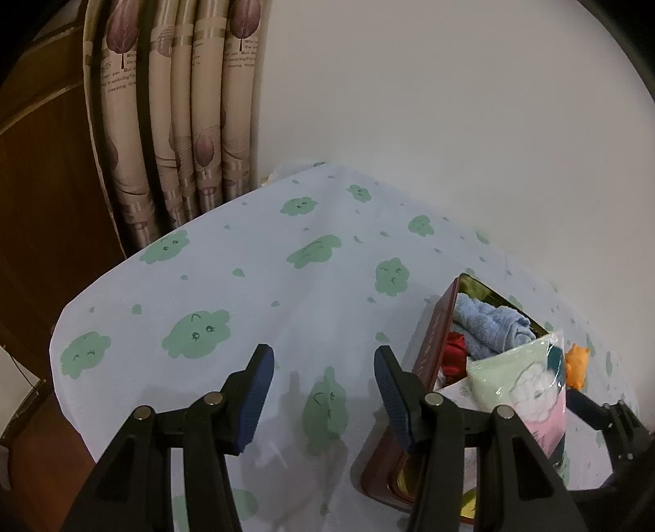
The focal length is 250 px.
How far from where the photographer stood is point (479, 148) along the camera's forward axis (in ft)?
1.103

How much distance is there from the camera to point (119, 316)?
18.0cm

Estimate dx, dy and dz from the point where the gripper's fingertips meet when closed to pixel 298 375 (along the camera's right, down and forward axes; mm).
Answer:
(-19, 39, 58)

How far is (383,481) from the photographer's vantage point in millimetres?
111

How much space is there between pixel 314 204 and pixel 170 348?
0.287 meters

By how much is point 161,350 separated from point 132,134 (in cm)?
46.5

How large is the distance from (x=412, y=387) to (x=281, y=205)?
1.082 feet

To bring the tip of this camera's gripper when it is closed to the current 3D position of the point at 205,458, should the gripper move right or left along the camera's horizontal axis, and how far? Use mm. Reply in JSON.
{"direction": "left", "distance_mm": 31}

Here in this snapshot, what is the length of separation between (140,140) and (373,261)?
53.2cm

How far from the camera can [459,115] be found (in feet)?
1.052

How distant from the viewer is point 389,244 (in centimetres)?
34.1

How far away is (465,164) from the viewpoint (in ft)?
1.211

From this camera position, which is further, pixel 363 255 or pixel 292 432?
pixel 363 255

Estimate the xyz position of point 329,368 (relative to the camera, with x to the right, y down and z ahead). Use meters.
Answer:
(0.005, 0.072, 0.200)

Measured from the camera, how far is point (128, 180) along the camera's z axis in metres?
0.383

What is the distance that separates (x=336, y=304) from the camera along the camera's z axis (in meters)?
0.250

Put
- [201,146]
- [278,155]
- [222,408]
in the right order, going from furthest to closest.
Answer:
[278,155]
[201,146]
[222,408]

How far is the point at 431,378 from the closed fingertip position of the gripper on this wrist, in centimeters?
9.0

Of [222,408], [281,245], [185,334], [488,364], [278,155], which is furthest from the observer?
[278,155]

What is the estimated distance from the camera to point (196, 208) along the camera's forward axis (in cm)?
61.5

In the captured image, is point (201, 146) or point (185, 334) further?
point (201, 146)

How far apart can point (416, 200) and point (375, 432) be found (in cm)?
42.7

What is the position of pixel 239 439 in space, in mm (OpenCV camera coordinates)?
(-26, 48, 63)

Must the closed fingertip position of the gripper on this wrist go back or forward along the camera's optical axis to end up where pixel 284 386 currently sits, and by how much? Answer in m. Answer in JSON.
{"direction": "forward", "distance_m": 0.049}

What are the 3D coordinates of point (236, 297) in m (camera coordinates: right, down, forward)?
(-0.082, 0.015, 0.229)

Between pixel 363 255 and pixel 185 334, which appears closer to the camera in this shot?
pixel 185 334

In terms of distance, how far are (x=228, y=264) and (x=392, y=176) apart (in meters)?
0.378
